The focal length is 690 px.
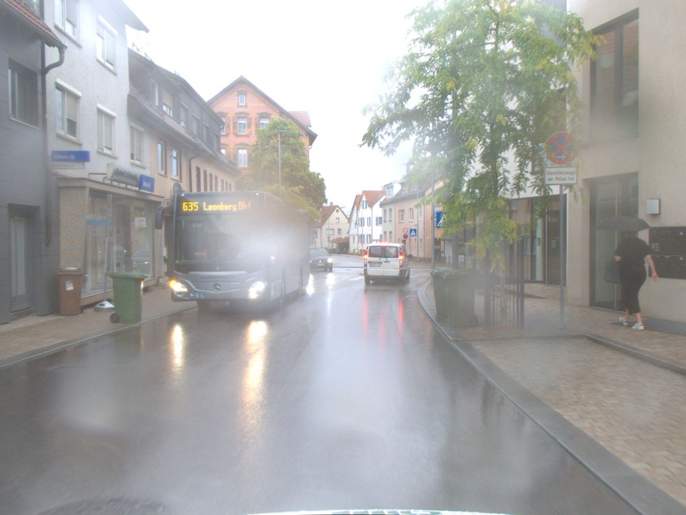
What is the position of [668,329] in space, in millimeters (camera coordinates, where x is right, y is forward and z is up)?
(5650, 11972, -1188)

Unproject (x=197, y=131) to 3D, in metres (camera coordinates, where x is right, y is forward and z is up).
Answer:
(-8.17, 38.94, 6.75)

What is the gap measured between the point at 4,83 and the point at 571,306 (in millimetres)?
12794

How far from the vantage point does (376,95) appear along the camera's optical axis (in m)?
13.1

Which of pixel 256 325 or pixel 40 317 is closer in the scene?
pixel 40 317

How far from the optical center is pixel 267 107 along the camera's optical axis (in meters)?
68.8

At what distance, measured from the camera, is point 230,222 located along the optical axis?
17449mm

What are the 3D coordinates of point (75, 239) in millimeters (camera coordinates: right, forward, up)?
(-6574, 17084, 418)

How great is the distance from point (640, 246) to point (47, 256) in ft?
42.0

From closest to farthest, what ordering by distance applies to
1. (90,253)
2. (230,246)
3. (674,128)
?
(674,128), (230,246), (90,253)

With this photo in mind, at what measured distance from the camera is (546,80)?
11.6 m

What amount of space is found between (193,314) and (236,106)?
53.6 meters

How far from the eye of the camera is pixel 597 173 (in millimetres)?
15118

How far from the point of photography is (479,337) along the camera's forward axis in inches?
502

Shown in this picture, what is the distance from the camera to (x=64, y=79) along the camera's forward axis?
17610mm

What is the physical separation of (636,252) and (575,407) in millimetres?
6162

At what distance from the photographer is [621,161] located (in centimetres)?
1438

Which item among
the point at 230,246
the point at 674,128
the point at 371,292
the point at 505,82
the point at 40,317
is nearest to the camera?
the point at 505,82

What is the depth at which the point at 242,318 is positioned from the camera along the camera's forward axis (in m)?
17.3

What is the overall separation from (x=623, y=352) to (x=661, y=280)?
3811 millimetres

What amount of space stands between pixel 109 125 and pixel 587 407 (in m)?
18.8

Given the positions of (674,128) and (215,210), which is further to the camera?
(215,210)

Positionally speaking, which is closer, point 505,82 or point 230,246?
point 505,82
